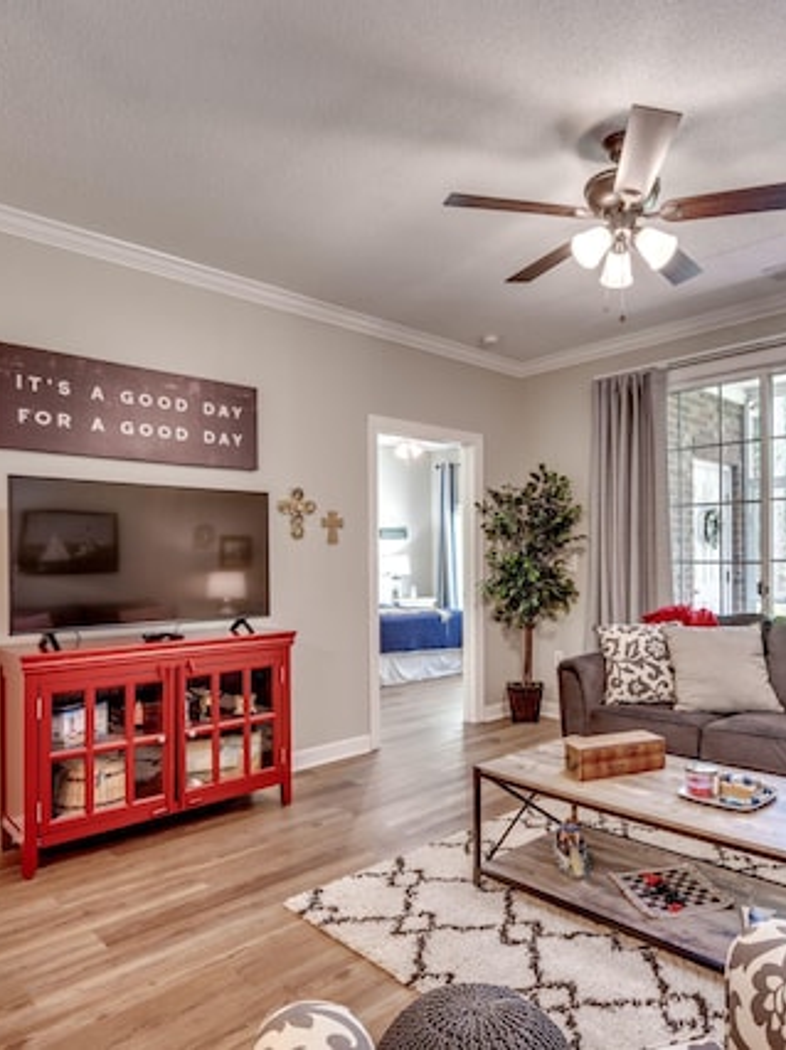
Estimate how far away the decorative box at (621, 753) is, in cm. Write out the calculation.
Endpoints: (564, 759), (666, 751)
True size ≈ 36.3 cm
Size in the image = √((666 - 564)² + (759 - 751)²) = 102 px
Focal length ≈ 720 px
Distance from the camera = focal length × true size / size in the image = 720 × 36.3 / 102 = 256.2 cm
